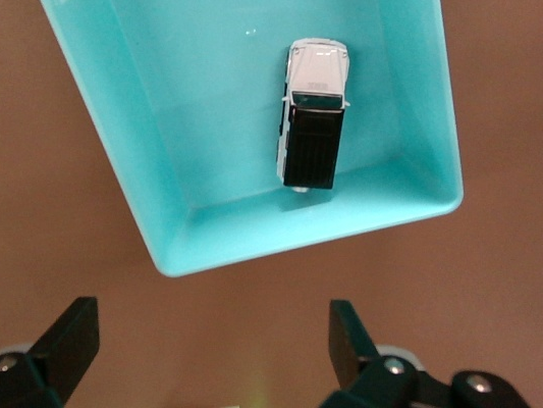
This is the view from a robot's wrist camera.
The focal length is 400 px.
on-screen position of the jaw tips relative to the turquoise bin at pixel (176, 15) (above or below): Below
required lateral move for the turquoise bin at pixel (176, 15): Left
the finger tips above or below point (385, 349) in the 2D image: Above
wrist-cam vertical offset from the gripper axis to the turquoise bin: 17 cm up
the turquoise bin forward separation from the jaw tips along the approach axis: 20 cm
